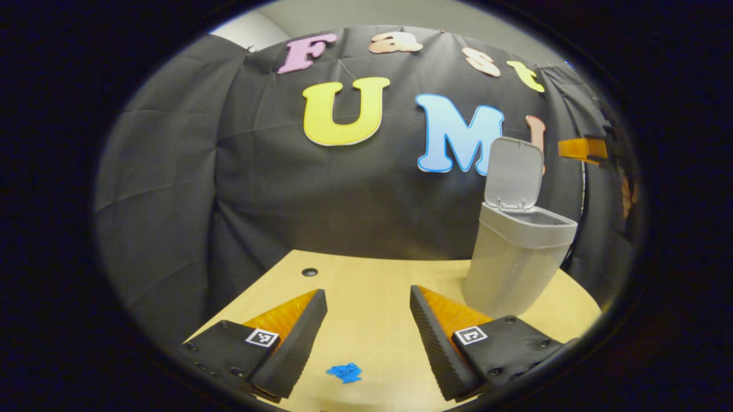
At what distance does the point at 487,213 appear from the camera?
14.45 inches

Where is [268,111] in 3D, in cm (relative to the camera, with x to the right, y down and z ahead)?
(-43.6, -50.4, 61.8)

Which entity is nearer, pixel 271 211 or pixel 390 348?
pixel 390 348

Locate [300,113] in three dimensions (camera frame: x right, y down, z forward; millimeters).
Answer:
(-265, -445, 610)

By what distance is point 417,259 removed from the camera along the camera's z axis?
26.45 inches

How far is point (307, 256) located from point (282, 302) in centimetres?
29.4

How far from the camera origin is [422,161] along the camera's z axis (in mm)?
592

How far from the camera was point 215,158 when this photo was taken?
2.217 feet

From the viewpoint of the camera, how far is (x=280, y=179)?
0.665 meters

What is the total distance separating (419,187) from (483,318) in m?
0.572

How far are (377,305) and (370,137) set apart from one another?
61.3 centimetres

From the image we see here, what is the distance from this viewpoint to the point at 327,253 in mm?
707

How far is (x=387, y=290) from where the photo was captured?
1.669 feet

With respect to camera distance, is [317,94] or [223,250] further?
[223,250]

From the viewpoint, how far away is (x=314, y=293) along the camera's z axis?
0.134 metres

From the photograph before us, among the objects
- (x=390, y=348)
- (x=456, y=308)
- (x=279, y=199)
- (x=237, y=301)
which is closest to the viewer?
(x=456, y=308)

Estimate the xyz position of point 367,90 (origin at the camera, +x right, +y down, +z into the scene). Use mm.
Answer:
(5, -532, 568)

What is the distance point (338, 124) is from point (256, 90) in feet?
1.838

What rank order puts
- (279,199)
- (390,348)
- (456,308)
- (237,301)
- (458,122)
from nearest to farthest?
(456,308), (390,348), (237,301), (458,122), (279,199)

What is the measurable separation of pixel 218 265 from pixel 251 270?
229 mm

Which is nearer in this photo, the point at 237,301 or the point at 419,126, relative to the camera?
the point at 237,301

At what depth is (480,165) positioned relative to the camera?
1.860 ft

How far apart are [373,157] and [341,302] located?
0.537 metres
